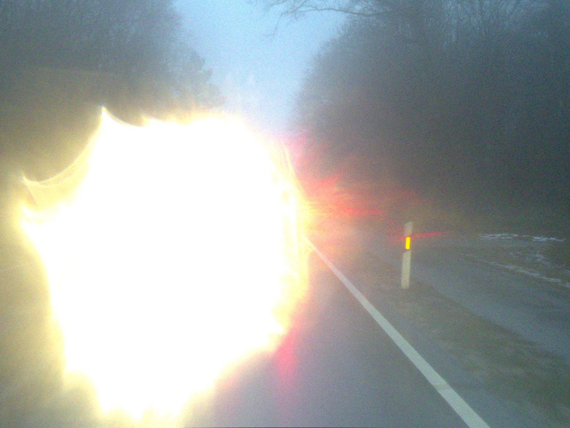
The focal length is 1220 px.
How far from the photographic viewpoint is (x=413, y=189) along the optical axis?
19.4 metres

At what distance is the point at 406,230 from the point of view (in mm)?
19169

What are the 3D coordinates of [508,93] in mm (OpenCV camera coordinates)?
(9681, -5192, 52887)

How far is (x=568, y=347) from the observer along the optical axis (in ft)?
42.3

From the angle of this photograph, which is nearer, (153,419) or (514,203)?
(153,419)

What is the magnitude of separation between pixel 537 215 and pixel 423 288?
28824 millimetres

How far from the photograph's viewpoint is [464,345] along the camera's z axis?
12392mm

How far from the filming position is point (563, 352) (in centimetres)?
1205

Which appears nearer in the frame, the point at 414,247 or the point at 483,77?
the point at 414,247

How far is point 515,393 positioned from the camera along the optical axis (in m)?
9.41

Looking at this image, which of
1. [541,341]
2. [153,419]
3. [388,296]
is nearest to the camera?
[153,419]

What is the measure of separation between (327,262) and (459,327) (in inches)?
365

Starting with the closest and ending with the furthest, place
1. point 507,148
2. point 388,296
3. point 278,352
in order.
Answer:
point 388,296 < point 278,352 < point 507,148

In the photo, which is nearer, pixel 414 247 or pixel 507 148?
pixel 414 247

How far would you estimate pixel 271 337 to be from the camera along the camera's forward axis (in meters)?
22.9

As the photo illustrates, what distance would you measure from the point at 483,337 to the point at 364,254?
6558mm

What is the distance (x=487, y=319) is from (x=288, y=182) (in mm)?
8214

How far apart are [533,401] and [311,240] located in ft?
46.1

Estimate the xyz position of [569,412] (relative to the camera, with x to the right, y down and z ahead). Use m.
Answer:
(2.02, 1.40, 8.67)

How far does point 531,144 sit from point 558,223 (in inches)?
341

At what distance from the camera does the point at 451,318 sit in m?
14.7

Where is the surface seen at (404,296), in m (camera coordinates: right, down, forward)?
(1.87, 1.28, 19.05)

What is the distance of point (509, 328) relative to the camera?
1441 centimetres
